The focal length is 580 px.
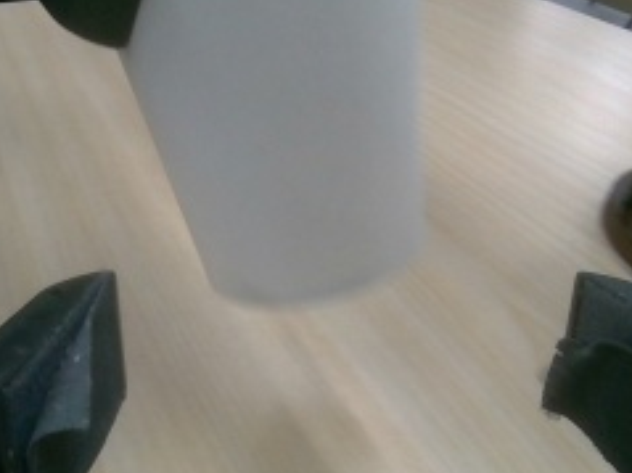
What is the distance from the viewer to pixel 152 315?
196 millimetres

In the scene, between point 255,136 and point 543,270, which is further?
point 543,270

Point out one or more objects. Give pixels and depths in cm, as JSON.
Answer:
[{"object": "white cup", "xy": [278, 117], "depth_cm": 10.3}]

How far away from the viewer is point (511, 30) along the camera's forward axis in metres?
0.468

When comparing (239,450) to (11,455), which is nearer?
(11,455)

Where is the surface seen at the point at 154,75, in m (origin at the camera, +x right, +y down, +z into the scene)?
(-0.029, -0.029, 0.103)

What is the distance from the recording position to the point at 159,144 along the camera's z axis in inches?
4.58

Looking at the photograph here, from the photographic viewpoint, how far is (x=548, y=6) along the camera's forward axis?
0.528 meters

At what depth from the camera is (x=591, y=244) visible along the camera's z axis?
0.249 m

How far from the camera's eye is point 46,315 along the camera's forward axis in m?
0.077

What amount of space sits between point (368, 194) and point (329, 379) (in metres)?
0.085

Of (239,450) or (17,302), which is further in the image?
(17,302)

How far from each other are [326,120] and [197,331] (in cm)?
11.0

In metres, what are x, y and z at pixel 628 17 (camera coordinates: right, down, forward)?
(0.804, -0.567, 1.541)

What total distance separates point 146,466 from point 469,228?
0.164 metres

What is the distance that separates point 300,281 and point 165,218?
136 mm

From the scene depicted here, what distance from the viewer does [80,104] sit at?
0.315 meters

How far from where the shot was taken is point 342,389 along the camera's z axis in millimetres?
178
